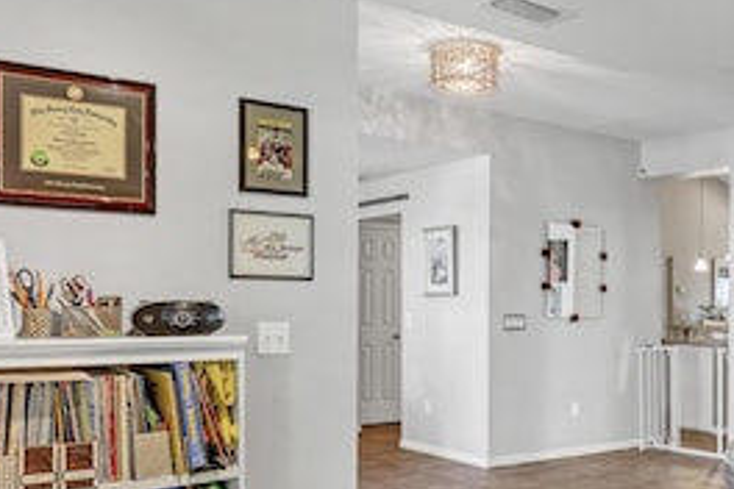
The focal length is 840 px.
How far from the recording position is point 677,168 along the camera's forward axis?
6.57 metres

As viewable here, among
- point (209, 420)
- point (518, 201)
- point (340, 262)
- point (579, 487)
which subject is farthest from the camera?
point (518, 201)

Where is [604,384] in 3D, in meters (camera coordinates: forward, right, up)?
(6.78, 2.01, -1.19)

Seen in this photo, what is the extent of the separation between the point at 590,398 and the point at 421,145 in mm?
2537

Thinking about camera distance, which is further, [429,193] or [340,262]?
[429,193]

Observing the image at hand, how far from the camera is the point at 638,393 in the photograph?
6.89 m

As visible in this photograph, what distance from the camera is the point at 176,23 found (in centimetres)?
315

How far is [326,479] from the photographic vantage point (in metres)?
3.30

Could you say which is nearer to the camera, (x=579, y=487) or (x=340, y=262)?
(x=340, y=262)

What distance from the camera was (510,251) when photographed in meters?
6.41

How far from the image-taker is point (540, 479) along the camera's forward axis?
5770 mm

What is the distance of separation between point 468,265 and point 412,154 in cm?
96

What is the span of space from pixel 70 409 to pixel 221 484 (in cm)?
54

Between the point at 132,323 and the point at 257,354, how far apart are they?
474 mm

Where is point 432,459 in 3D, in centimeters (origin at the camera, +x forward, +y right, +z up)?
(666, 54, -174)

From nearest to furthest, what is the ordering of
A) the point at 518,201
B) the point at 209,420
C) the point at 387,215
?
the point at 209,420 < the point at 518,201 < the point at 387,215

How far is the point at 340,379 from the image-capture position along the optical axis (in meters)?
3.36

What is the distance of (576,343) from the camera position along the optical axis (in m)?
6.66

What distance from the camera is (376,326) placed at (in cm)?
854

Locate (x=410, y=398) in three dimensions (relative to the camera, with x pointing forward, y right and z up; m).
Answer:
(7.23, 0.40, -1.34)

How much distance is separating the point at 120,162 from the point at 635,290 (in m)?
5.04

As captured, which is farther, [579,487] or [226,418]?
[579,487]

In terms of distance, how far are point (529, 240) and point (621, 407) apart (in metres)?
1.72
